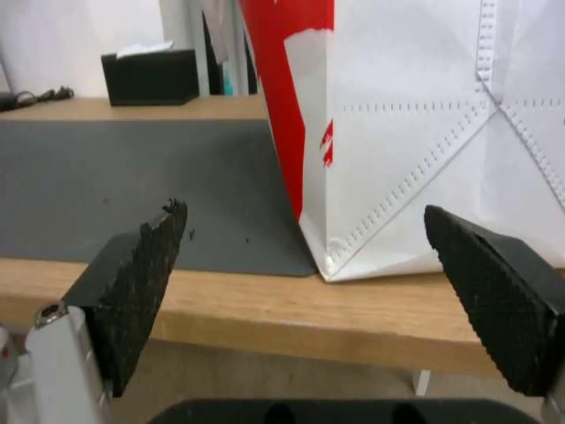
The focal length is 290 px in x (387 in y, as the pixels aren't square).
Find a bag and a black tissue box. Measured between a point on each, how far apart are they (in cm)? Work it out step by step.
Bag: pixel (406, 105), depth ≈ 21.4 cm
Black tissue box: pixel (163, 77), depth ≈ 70.5 cm
Difference in the image plane ≈ 43.6 cm
Depth difference = 70.5 - 21.4 = 49.1 cm
Distance = sqrt(difference in the image plane^2 + depth difference^2) = sqrt(43.6^2 + 49.1^2) = 65.7 cm
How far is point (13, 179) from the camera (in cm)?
40.4
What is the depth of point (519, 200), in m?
0.226
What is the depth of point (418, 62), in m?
0.205
